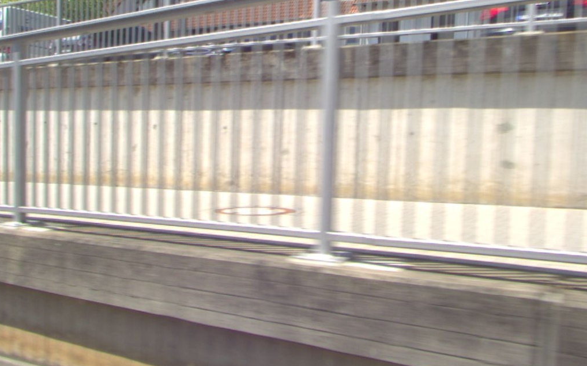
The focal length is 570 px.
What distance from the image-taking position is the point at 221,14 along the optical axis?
304cm

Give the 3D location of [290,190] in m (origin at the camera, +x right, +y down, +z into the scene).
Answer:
(-0.05, 0.08, 6.94)

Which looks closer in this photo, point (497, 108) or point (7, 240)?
point (7, 240)

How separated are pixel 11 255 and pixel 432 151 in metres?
4.14

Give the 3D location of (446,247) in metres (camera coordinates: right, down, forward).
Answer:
(0.87, 0.35, 3.29)

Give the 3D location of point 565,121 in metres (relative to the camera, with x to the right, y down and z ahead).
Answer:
(2.56, -0.56, 5.41)

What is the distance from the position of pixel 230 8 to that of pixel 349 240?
1.47 meters

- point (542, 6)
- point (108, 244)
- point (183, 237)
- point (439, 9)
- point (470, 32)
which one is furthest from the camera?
point (470, 32)

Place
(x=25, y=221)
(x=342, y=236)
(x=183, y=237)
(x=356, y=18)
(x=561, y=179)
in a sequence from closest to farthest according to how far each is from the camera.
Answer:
(x=356, y=18) → (x=342, y=236) → (x=183, y=237) → (x=25, y=221) → (x=561, y=179)

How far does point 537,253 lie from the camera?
3.20 m

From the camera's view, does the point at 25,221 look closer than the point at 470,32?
Yes

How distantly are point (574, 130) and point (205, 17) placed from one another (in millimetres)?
3896

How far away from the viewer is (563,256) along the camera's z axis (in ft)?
10.1

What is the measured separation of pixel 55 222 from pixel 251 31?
2.38 meters

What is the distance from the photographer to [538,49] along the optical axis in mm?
5415

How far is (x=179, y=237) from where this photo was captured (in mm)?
3591

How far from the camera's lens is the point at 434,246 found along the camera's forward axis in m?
3.31

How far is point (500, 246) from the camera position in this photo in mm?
3378

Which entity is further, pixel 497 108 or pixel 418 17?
pixel 497 108

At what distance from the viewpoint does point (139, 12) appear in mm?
3132

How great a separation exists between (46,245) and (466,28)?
4449 millimetres

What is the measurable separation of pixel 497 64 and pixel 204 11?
11.7ft

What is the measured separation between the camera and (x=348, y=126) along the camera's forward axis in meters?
6.52
